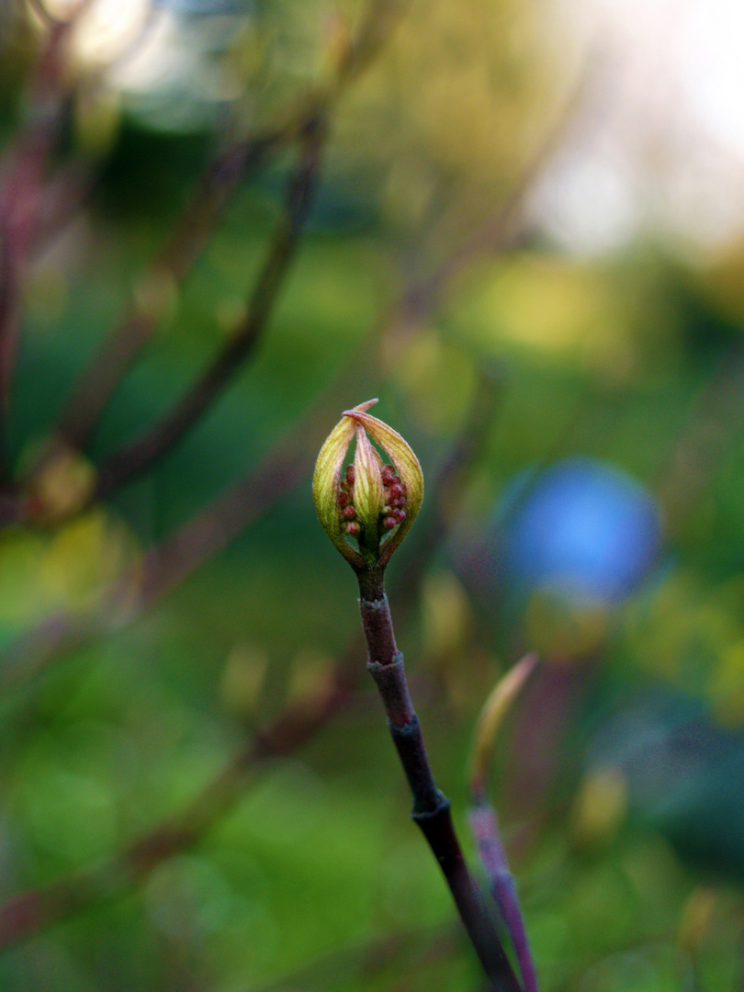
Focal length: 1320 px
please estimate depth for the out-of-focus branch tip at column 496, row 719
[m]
0.158 m
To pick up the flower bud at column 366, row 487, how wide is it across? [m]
0.011 m
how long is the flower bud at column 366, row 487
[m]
0.016 m
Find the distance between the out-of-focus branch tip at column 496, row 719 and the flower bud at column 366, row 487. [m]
0.042 m
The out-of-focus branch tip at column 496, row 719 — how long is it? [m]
0.018 m
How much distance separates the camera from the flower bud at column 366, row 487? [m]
0.132 m
